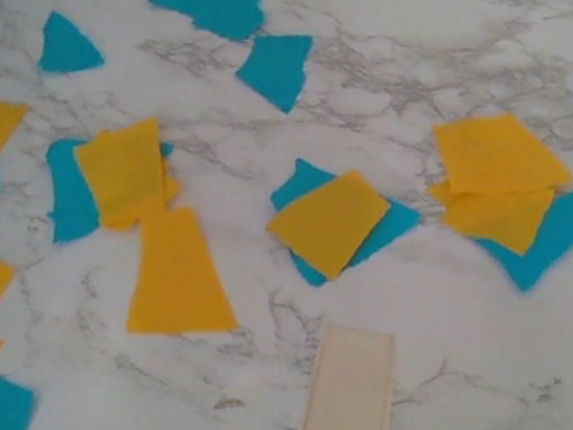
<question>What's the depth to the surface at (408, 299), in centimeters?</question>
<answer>35.1 centimeters</answer>
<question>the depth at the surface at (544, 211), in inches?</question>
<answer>14.7 inches</answer>
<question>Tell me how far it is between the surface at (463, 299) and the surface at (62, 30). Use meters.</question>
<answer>0.330 meters</answer>
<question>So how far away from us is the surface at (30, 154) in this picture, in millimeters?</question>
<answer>419 millimeters</answer>
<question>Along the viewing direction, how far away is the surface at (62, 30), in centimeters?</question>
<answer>47.9 centimeters</answer>
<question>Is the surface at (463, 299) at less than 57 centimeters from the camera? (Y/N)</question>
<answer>Y</answer>
